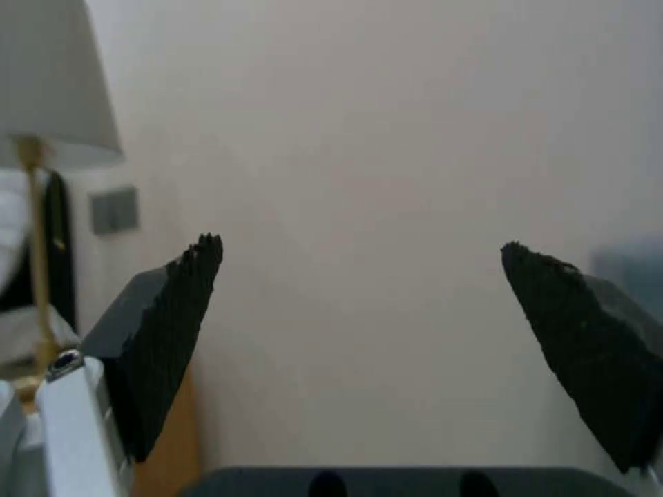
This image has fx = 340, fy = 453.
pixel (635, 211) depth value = 22 in.
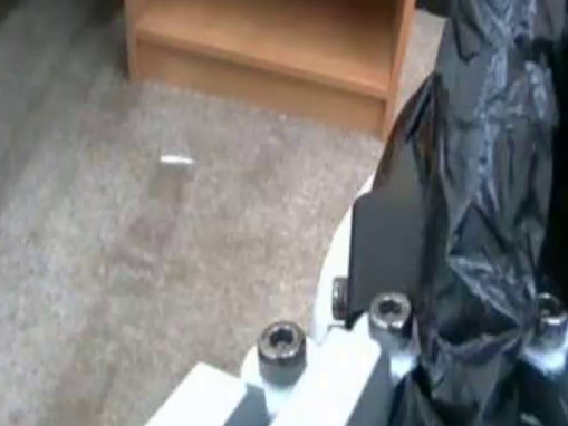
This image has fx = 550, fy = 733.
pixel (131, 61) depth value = 33 in.
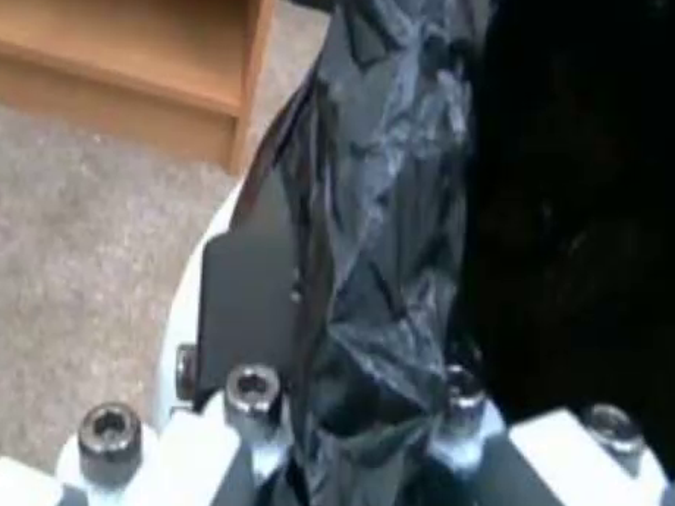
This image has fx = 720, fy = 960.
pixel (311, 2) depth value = 44 in.
